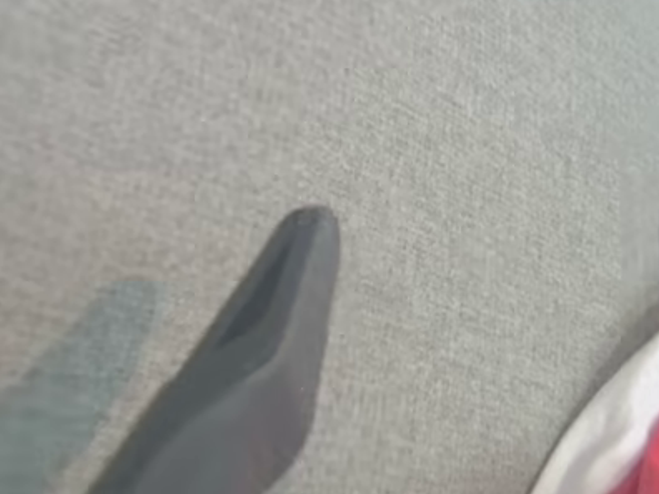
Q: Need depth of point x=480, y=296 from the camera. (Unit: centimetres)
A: Approx. 20.4 centimetres
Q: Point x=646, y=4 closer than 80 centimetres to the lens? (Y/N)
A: Y
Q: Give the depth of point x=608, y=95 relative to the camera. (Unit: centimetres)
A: Approx. 26.3 centimetres
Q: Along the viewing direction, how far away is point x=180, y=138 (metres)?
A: Approx. 0.169 metres
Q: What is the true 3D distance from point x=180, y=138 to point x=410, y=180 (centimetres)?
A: Approx. 5.7 centimetres
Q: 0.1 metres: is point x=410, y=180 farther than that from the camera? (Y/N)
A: Y
